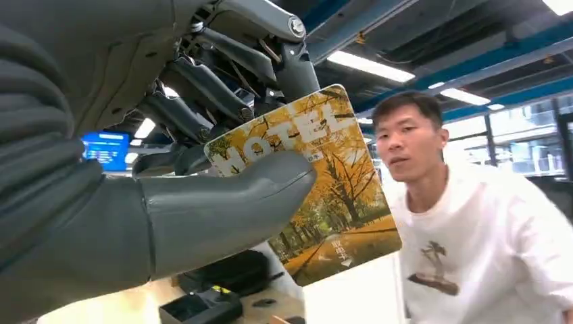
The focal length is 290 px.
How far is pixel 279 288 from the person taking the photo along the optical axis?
72.4cm

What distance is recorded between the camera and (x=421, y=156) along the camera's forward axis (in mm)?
624

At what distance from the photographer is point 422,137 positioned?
2.030 ft

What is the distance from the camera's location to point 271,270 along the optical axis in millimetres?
753

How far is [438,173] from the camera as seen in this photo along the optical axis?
2.106ft

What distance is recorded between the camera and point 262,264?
759mm
